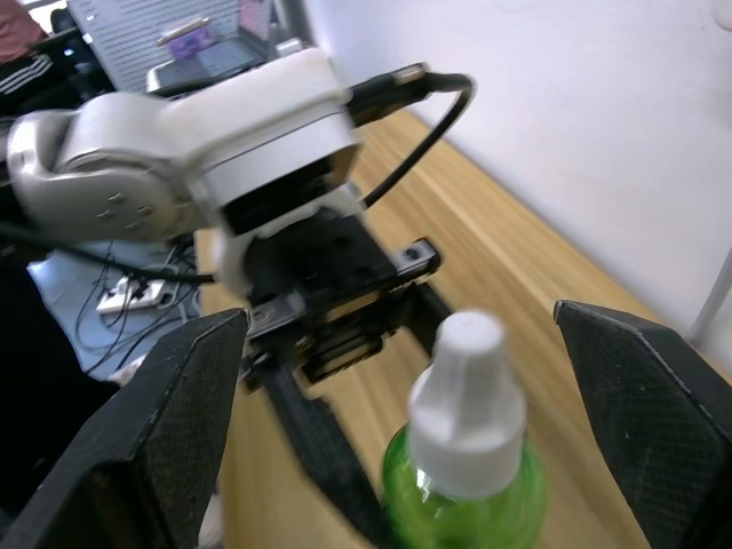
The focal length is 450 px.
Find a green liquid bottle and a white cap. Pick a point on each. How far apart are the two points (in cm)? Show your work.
Green liquid bottle: pixel (463, 475), depth ~ 9.5 cm
White cap: pixel (466, 400), depth ~ 8.9 cm
Offset across the image ~ 1.8 cm
Depth offset = 9.5 - 8.9 = 0.6 cm
Total distance = sqrt(offset across the image**2 + depth offset**2) = sqrt(1.8**2 + 0.6**2) = 1.9 cm
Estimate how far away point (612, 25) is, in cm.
25.2
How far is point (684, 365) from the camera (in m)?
0.068
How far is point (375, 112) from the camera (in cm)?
13.7
